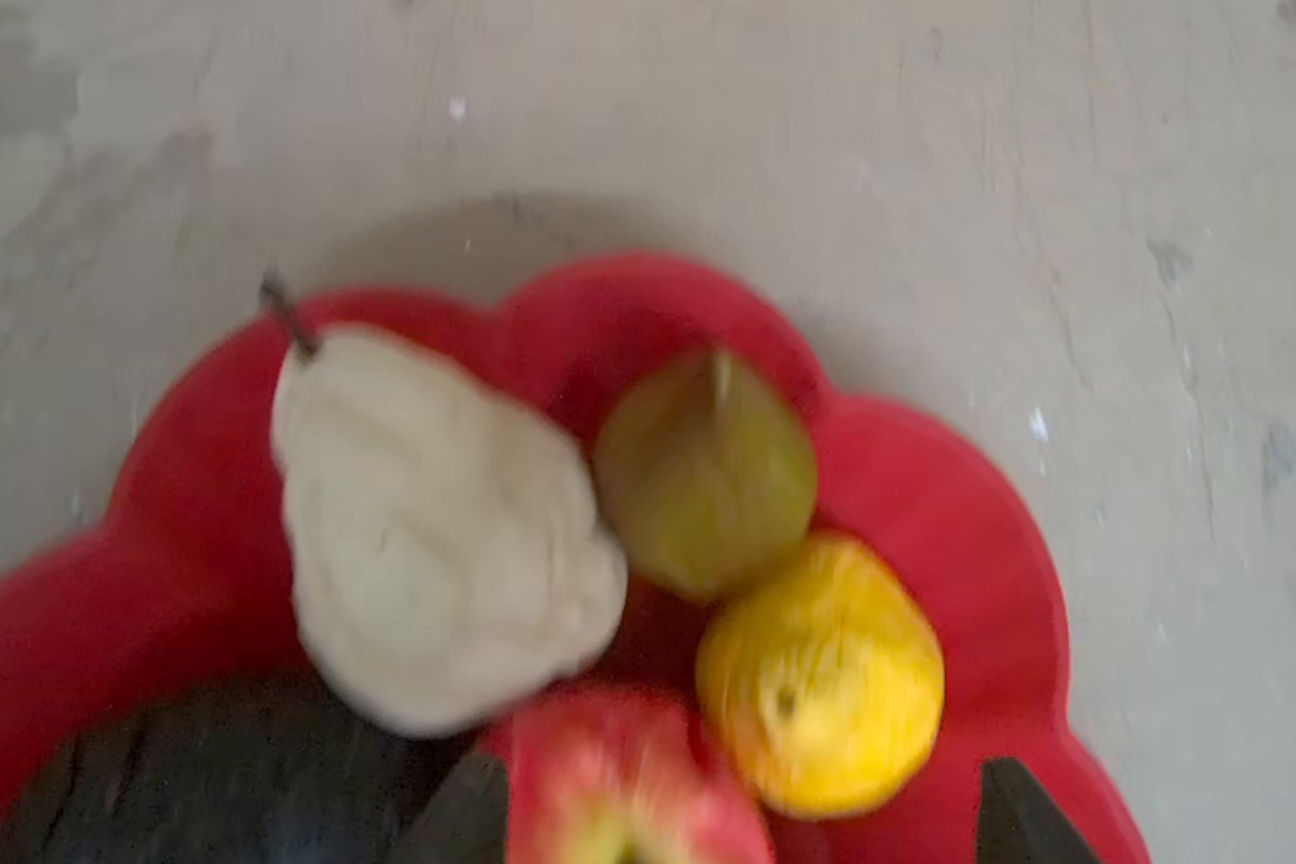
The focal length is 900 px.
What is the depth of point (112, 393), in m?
0.24
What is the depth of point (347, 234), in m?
0.27
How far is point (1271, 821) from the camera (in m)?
0.26
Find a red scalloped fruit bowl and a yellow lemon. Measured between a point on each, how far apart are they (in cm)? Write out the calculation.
Red scalloped fruit bowl: at (155, 606), depth ≈ 19.3 cm
Yellow lemon: at (822, 657), depth ≈ 19.4 cm
Difference in the image plane ≈ 14.4 cm
Depth difference = 19.4 − 19.3 = 0.1 cm
Straight-line distance = √(difference in the image plane² + depth difference²) = √(14.4² + 0.1²) = 14.4 cm
